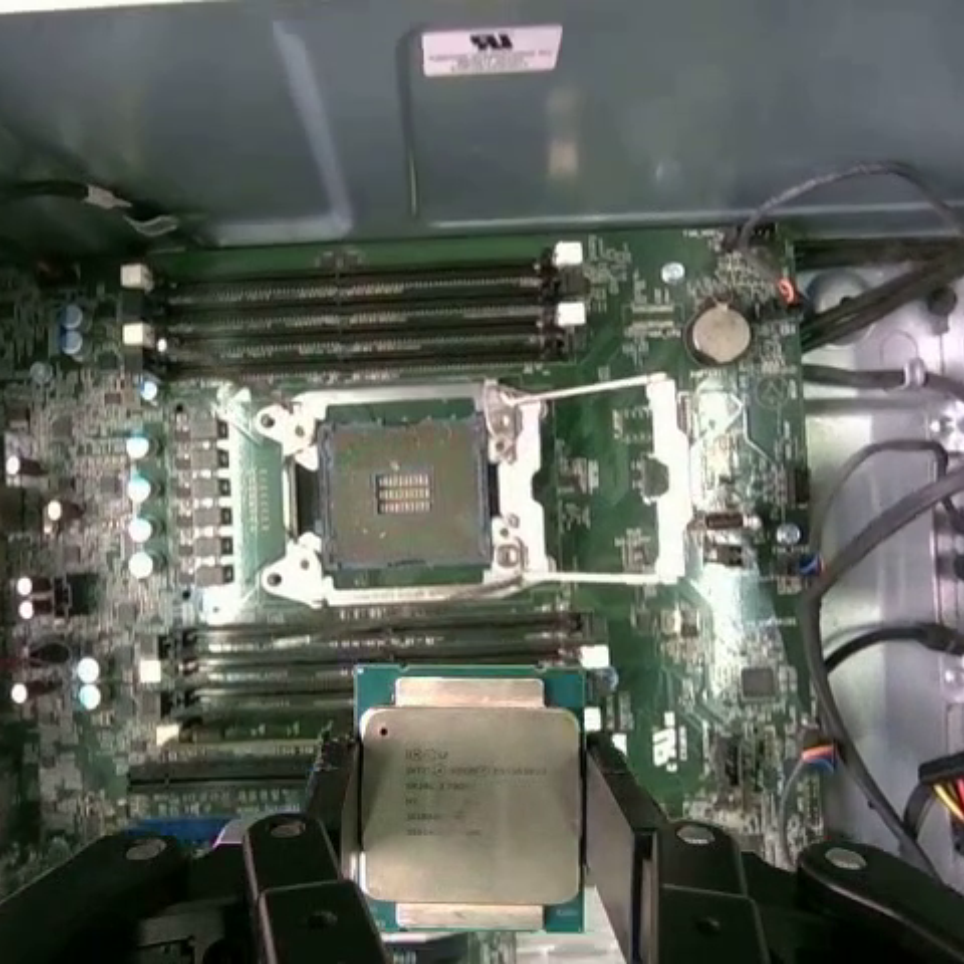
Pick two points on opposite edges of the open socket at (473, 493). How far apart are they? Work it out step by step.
Real span ≈ 7.7 cm
Endpoints: (468, 381), (479, 598)
Span in the image = √((479 − 468)² + (598 − 381)²) = 217 px
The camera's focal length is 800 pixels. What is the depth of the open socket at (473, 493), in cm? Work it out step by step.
Distance = focal length × real span ÷ span in the image = 800 × 7.7 ÷ 217 = 28.4 cm
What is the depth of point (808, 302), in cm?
29.9
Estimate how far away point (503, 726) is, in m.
0.152
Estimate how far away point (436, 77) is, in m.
0.185
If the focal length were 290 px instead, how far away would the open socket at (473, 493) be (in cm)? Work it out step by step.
Distance = focal length × real span ÷ span in the image = 290 × 7.7 ÷ 217 = 10.3 cm
